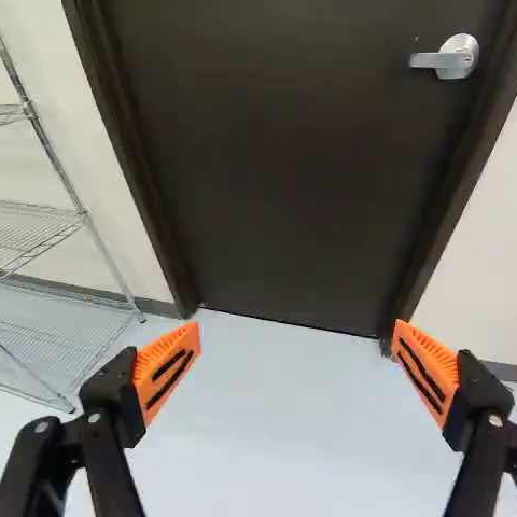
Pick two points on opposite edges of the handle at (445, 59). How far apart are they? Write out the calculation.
Actual size ~ 7.2 cm
Opposite edges: (440, 48), (454, 79)
Size in pixels = sqrt((454 - 440)**2 + (79 - 48)**2) = 34 px
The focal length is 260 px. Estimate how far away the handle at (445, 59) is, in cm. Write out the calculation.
Distance = focal length * actual size / size in pixels = 260 * 7.2 / 34 = 55.1 cm
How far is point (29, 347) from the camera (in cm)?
111.2
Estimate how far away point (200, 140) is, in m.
0.79
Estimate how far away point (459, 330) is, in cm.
99.5
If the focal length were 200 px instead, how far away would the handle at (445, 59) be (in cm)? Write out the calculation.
Distance = focal length * actual size / size in pixels = 200 * 7.2 / 34 = 42.4 cm
